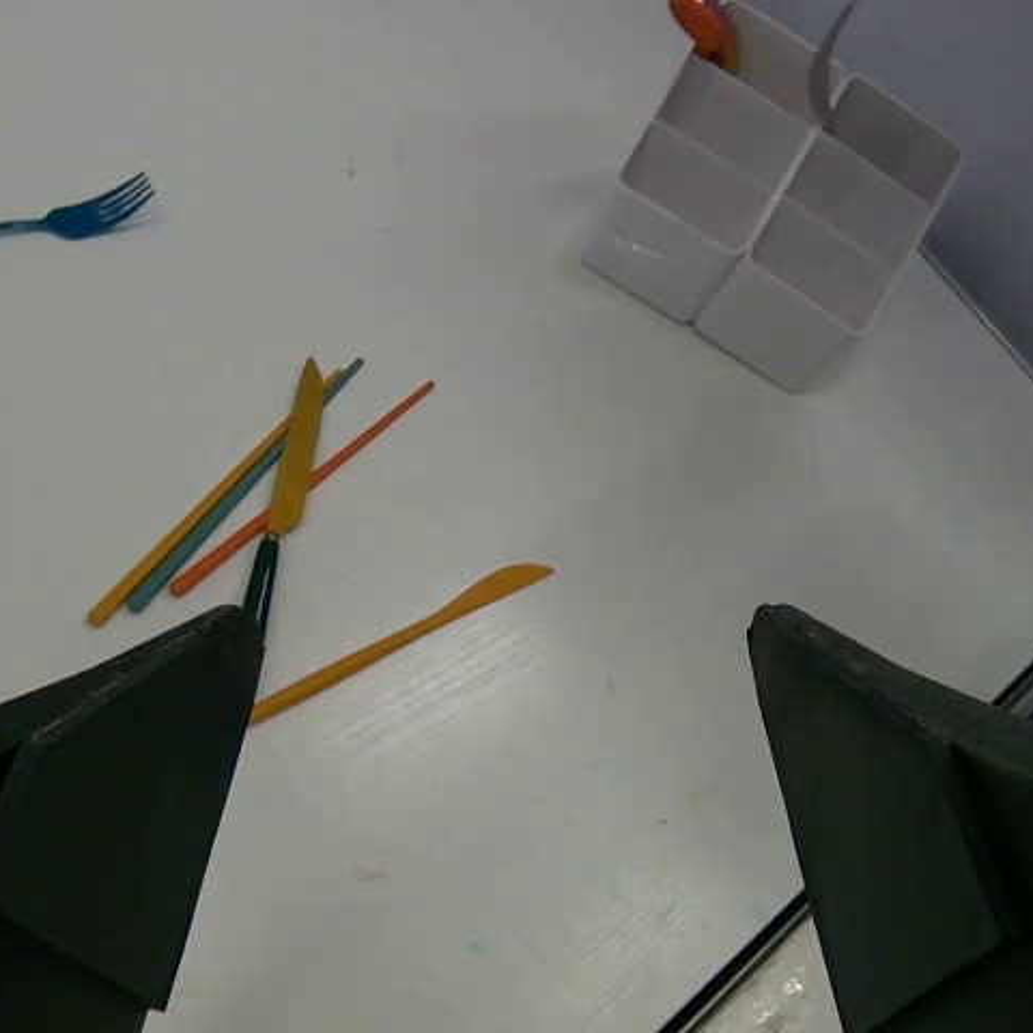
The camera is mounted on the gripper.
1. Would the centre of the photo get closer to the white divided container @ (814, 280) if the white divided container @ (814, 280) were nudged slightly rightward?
no
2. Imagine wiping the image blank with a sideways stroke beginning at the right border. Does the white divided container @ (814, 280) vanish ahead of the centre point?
yes
